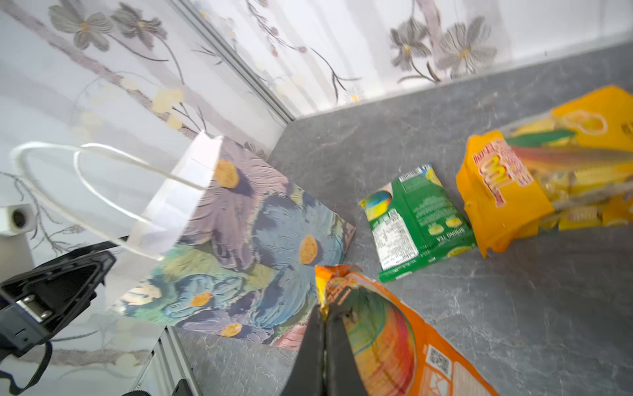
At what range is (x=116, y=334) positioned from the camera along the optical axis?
0.58 meters

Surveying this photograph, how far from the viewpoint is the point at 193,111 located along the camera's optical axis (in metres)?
0.66

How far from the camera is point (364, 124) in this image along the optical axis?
549 mm

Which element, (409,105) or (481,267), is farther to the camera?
(409,105)

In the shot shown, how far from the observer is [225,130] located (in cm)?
72.6

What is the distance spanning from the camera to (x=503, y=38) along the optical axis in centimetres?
38.5

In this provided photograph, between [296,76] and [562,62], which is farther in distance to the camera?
[296,76]

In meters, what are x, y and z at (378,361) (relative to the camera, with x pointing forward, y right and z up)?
(0.080, 0.019, -0.057)

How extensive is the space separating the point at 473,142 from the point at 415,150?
0.13 m

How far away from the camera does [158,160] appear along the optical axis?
61.0cm

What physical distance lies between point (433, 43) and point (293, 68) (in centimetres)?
37.9

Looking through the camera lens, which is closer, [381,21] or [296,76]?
[381,21]

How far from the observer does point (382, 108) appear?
1.761ft

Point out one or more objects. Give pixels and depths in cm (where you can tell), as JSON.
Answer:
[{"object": "orange multicoloured packet", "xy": [383, 336]}, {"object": "yellow-orange packet", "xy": [534, 178], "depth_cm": 20.7}, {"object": "green packet", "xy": [418, 219], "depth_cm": 31.6}]

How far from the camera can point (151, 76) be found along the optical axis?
1.924 feet

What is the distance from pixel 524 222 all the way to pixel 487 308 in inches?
4.19

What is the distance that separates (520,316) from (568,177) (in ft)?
0.45

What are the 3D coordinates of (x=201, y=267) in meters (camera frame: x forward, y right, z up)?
(0.207, -0.114, -0.067)
